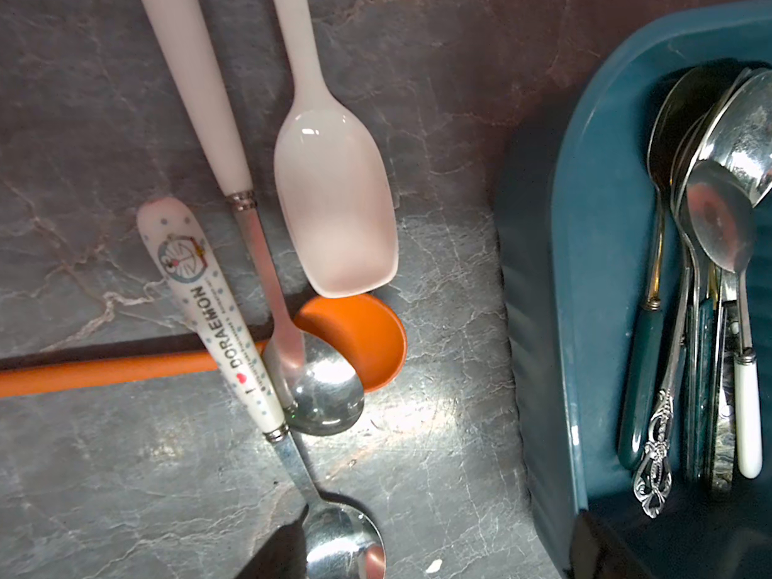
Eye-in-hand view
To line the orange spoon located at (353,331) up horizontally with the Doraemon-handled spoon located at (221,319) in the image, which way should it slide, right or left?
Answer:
left
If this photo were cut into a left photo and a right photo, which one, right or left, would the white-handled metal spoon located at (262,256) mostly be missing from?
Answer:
right
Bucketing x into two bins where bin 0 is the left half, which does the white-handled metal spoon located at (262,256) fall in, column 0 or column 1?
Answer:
column 0
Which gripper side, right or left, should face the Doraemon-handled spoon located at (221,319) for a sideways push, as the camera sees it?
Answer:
left
